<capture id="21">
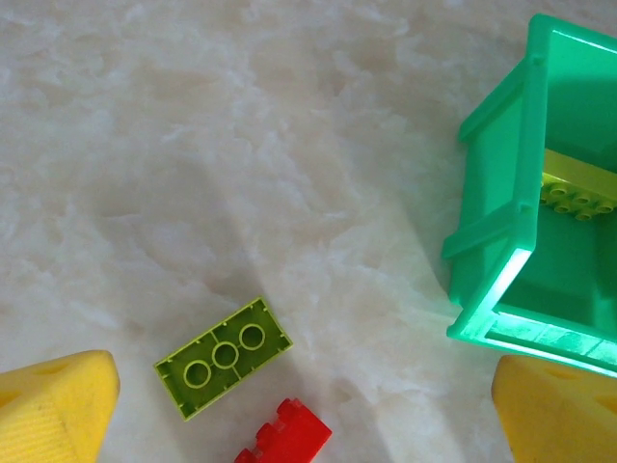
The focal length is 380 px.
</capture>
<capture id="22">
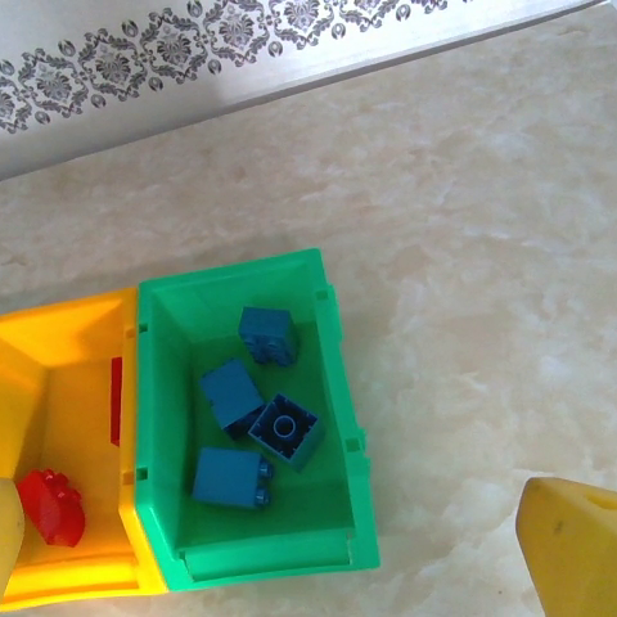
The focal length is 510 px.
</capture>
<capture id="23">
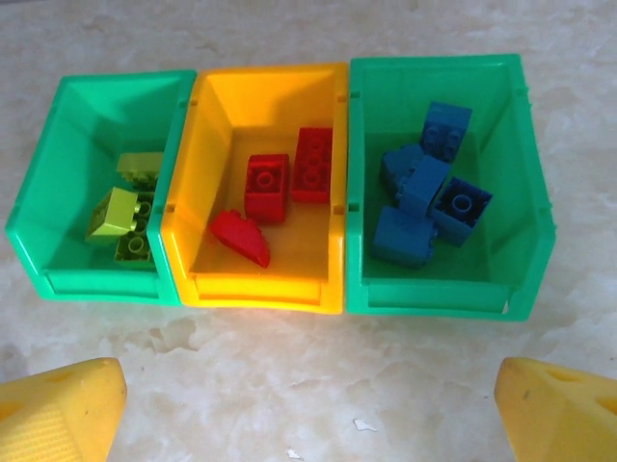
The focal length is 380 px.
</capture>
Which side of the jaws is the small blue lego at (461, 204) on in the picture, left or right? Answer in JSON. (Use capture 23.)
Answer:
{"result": "right"}
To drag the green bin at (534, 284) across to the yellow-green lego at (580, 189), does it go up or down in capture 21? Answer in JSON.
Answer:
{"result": "up"}
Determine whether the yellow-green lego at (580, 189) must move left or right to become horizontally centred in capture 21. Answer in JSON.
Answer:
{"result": "left"}
